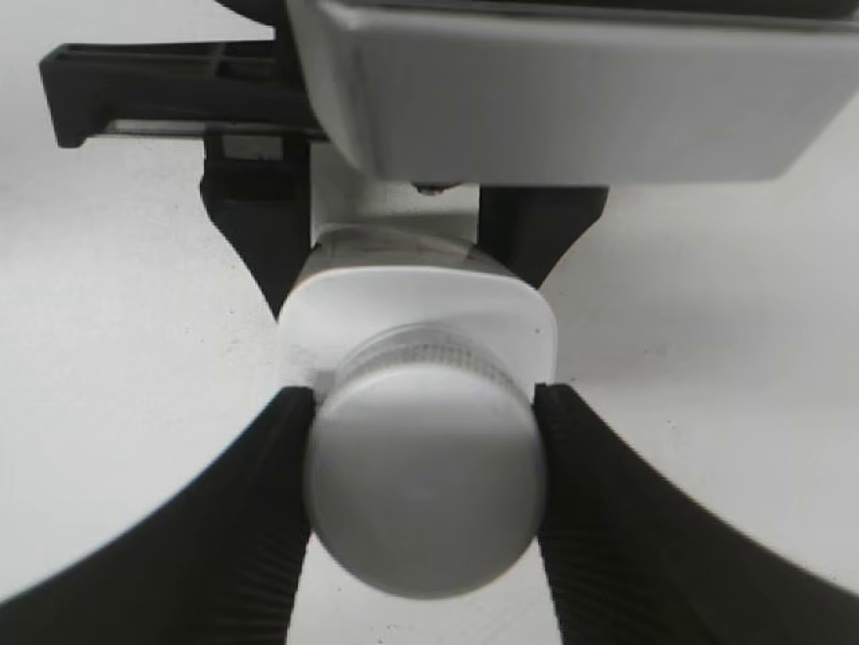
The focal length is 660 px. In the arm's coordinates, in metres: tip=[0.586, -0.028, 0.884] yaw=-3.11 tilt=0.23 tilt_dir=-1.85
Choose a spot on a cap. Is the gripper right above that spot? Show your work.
Cap: at (427, 496)
Going straight down, the gripper lands at: (426, 437)
Gap right in the image ≈ -0.002 m
Gap up in the image ≈ 0.001 m
Image right, in the arm's axes = (cos(yaw), sin(yaw)) = (cos(-3.11), sin(-3.11)) = (-1.000, -0.032)
Image up, in the arm's axes = (-sin(yaw), cos(yaw)) = (0.032, -1.000)
Move = gap right × image right + gap up × image up = -0.002 × (-1.000, -0.032) + 0.001 × (0.032, -1.000) = (0.002, -0.001) m
New position = tip + move = (0.586, -0.028) + (0.002, -0.001) = (0.588, -0.029) m
Length of the move = √(0.002² + (-0.001)²) = 0.002 m
Lined up (within 0.02 m)? 0.002 < 0.02, so yes
